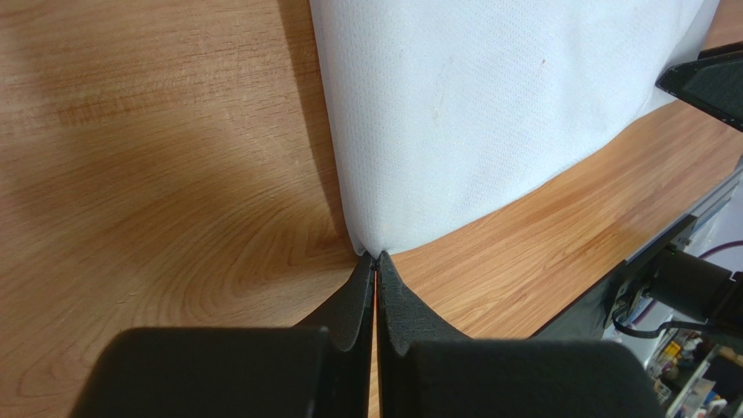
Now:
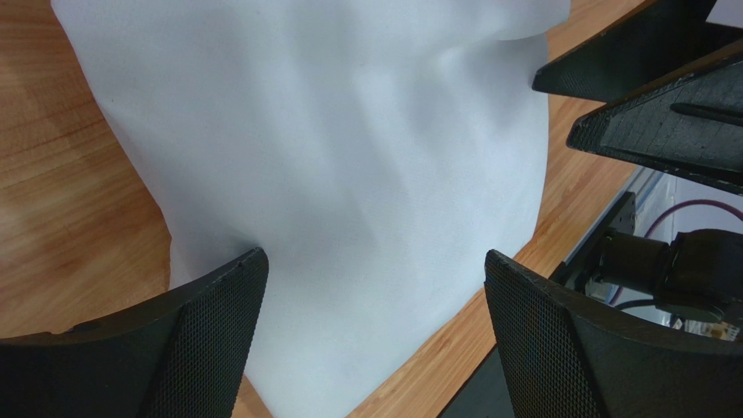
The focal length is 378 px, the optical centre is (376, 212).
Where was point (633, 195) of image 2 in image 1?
[695, 218]
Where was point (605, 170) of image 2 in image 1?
[688, 182]
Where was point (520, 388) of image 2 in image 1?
on the gripper
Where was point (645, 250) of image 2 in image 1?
[707, 274]
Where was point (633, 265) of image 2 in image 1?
[692, 284]
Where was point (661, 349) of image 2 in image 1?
on the gripper
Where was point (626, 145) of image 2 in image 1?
moved
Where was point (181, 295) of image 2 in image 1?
on the gripper
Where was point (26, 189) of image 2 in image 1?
out of view
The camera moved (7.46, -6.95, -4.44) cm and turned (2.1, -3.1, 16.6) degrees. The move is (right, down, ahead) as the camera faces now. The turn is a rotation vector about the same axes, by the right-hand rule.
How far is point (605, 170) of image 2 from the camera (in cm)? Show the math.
Same point in image 1: (688, 182)
Lens distortion: small
Corrected for the turn = (688, 182) rotated by (-2.1, 3.1, -16.6) degrees = (701, 100)
Parallax in x = 701 - 605 = 96 px
Pixels from centre = 701 - 376 = 325 px
Depth = (focal length * move right - pixels from centre * move ahead) / parallax = (378 * 7.46 - 325 * (-4.44)) / 96 = (2819.88 - (-1443)) / 96 = 4262.88 / 96 = 44.4 cm
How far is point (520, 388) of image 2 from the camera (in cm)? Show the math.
Same point in image 1: it moves with the camera, so can't triangulate
Depth by eye: about 11.1 cm
